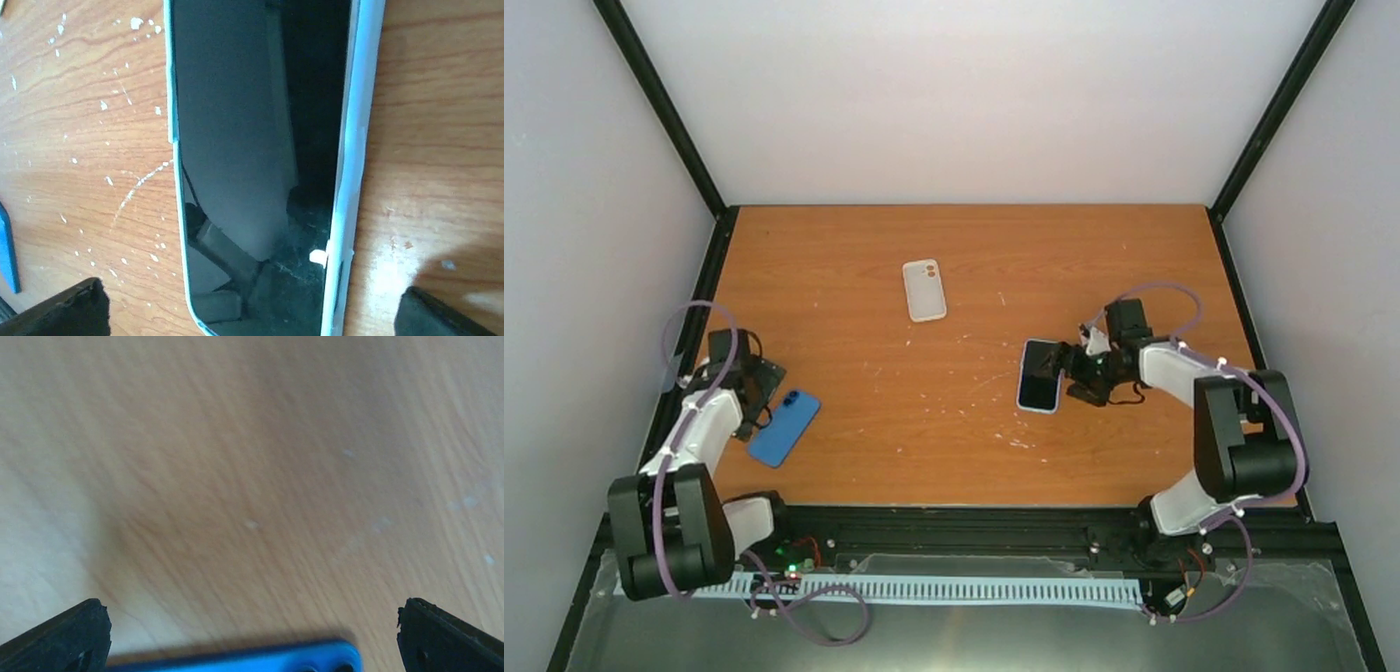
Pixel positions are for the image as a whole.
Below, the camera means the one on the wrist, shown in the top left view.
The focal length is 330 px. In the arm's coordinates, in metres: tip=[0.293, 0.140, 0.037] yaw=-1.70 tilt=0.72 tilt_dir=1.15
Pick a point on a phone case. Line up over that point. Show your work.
Phone case: at (349, 194)
Going straight down, the gripper lands at: (286, 272)
Offset right in the picture ≈ 0.019 m
Offset up in the picture ≈ 0.031 m
Picture right, in the arm's axes = (cos(yaw), sin(yaw)) = (cos(-1.70), sin(-1.70)) = (-0.129, -0.992)
Picture up, in the arm's axes = (-sin(yaw), cos(yaw)) = (0.992, -0.129)
Move = offset right × picture right + offset up × picture up = 0.019 × (-0.129, -0.992) + 0.031 × (0.992, -0.129) = (0.028, -0.023) m
Goal = tip + move = (0.293, 0.140) + (0.028, -0.023) = (0.321, 0.117) m
Distance to move = √(0.028² + (-0.023)²) = 0.036 m
Lined up before moving (within 0.02 m)? 0.036 ≥ 0.02, so no
